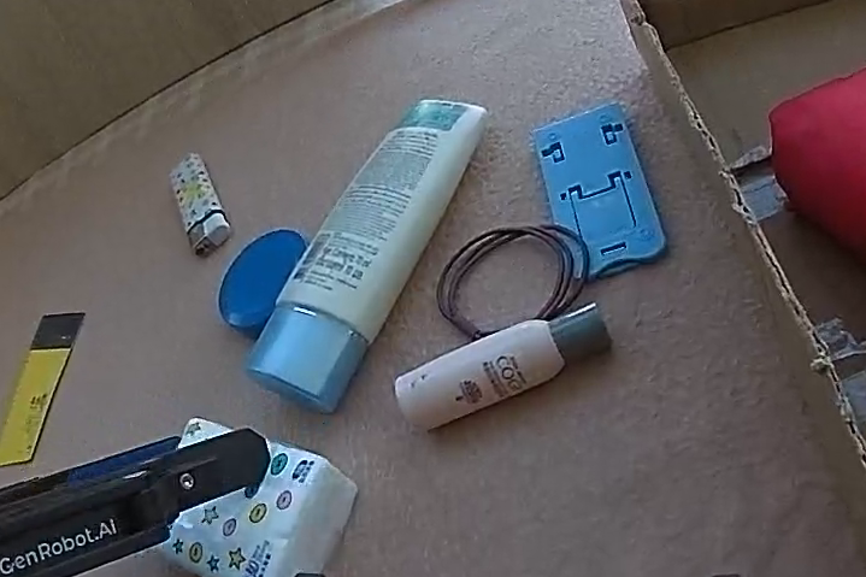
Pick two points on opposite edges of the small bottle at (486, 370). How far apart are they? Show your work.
Actual span ≈ 7.1 cm
Endpoints: (399, 406), (603, 323)
Apparent span = √((603 − 399)² + (406 − 323)²) = 220 px
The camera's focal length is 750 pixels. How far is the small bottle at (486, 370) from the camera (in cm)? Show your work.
Distance from the camera = focal length × actual span ÷ apparent span = 750 × 7.1 ÷ 220 = 24.2 cm
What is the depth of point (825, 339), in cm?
21.1
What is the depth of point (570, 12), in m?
0.33
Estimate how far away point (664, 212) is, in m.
0.26
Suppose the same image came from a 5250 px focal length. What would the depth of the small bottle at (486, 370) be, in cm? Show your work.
Distance from the camera = focal length × actual span ÷ apparent span = 5250 × 7.1 ÷ 220 = 169.4 cm
